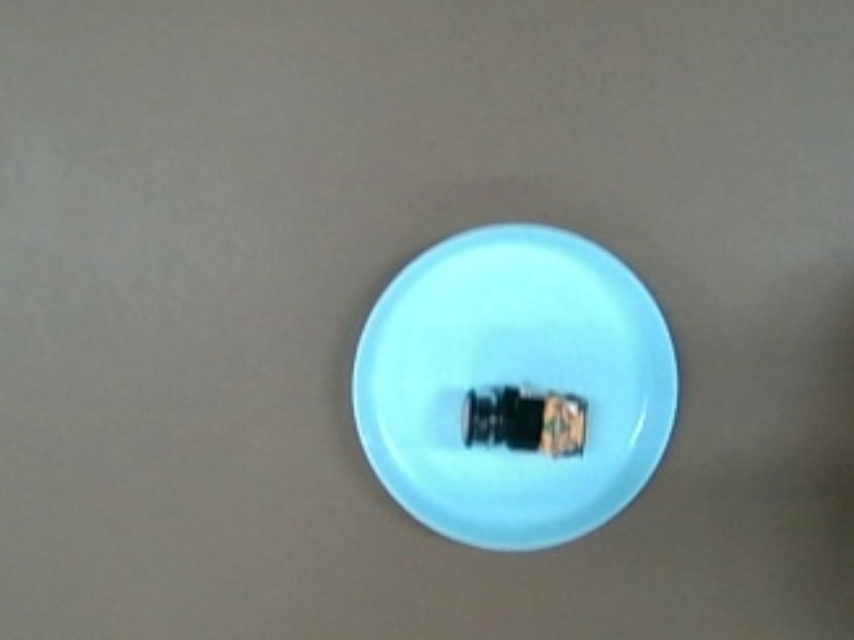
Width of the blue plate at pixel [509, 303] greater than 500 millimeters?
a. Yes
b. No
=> b.
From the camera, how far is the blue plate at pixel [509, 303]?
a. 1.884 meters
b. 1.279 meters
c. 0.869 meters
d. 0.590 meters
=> d.
